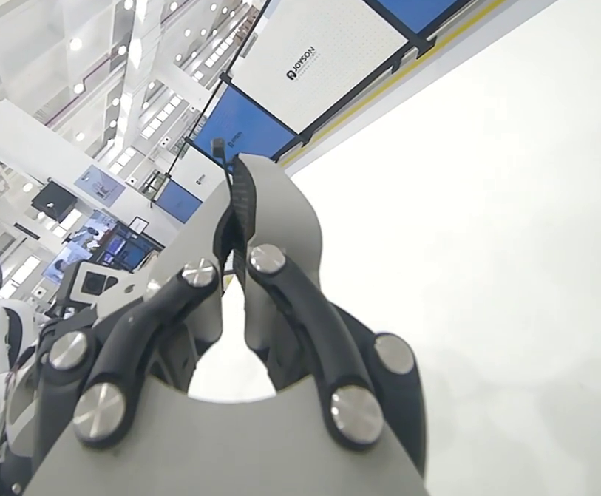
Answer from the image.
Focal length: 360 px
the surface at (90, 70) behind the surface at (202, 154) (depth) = 1.42 meters
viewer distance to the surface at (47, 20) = 4.19 meters
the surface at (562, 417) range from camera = 0.19 meters
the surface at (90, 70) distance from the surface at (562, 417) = 7.47 meters
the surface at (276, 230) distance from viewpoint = 0.10 meters
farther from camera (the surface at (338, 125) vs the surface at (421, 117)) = The surface at (338, 125)
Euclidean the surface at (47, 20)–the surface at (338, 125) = 5.36 meters
